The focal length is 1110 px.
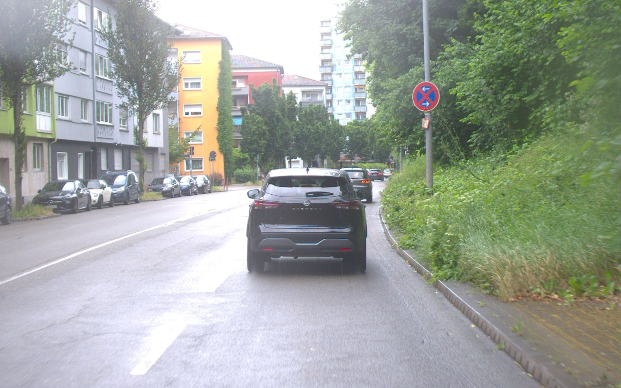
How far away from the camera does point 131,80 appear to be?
65.1 metres

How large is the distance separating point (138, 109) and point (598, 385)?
7171 centimetres

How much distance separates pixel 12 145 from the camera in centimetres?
5208

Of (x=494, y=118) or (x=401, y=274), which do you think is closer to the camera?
(x=401, y=274)

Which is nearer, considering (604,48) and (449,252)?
(449,252)

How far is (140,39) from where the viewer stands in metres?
63.7

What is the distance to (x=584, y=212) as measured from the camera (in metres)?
14.7

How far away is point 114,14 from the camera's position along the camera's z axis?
71.8m

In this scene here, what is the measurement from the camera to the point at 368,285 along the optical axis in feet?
50.4

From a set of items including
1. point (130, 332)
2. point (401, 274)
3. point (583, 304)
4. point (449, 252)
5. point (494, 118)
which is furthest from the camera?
point (494, 118)

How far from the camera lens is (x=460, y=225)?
15.3 metres

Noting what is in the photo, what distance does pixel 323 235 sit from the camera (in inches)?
621

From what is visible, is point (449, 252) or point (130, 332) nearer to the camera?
point (130, 332)

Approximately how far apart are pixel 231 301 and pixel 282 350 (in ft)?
11.8

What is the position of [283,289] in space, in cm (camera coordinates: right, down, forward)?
(-32, 130, 1454)

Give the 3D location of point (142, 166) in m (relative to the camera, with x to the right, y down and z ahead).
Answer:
(-11.98, -1.71, 79.97)

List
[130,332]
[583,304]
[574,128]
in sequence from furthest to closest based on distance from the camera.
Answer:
1. [574,128]
2. [583,304]
3. [130,332]

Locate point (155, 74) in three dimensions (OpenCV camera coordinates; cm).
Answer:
(-900, -676, 6531)

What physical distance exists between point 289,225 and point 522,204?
3746 millimetres

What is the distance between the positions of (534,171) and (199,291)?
860cm

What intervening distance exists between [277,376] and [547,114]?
1847cm

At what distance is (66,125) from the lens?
2368 inches

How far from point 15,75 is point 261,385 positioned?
35.9 meters
